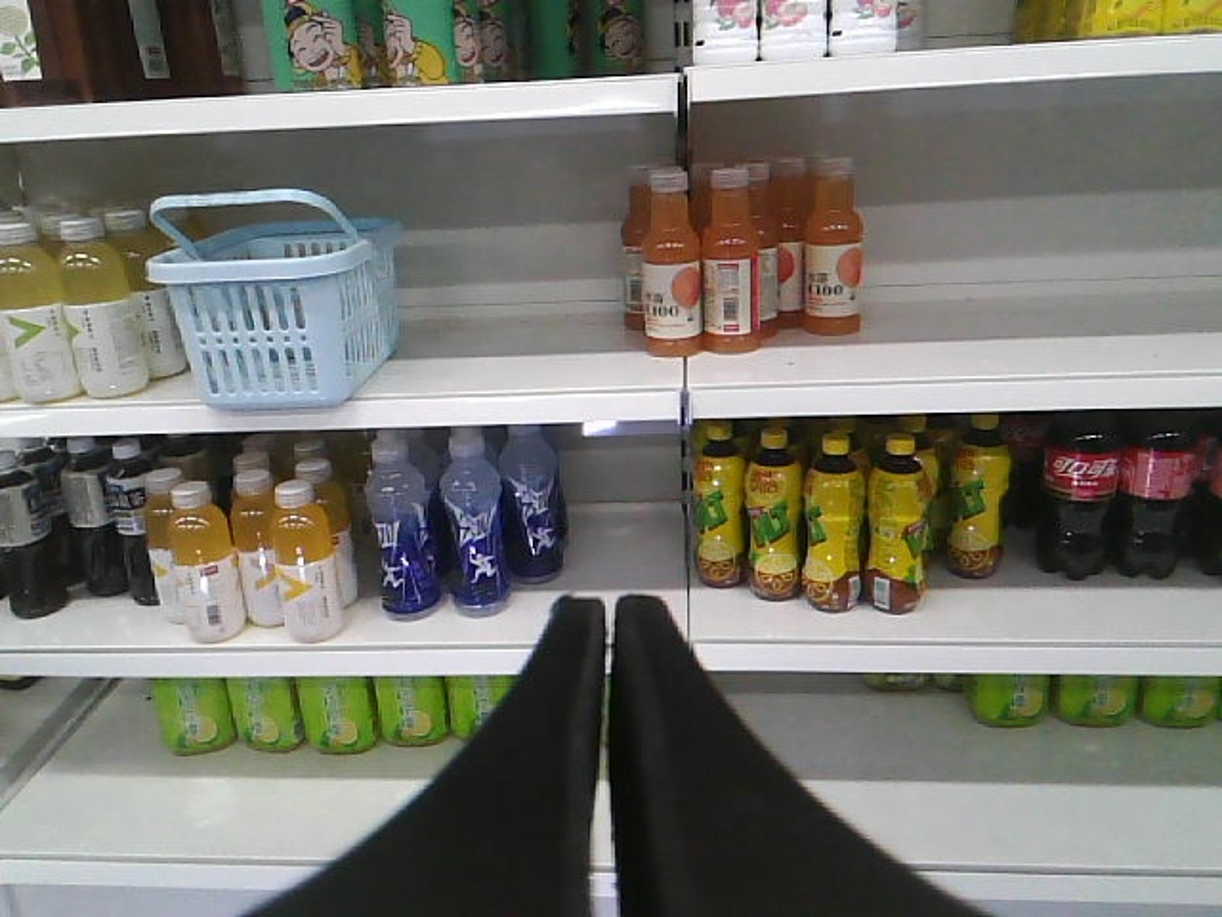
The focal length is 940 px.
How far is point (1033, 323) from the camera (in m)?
1.085
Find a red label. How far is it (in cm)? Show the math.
Position in the image: (1079, 476)
Opposite edges: (1077, 500), (1083, 452)
Size in the image = √((1083 - 1077)² + (500 - 452)²) = 48 px
Actual size ≈ 5.5 cm
Distance from the camera = focal length · actual size / size in the image = 940 · 5.5 / 48 = 107.7 cm
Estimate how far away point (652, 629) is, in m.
0.106
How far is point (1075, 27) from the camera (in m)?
0.922
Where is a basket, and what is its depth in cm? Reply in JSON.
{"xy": [287, 306], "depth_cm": 89.4}
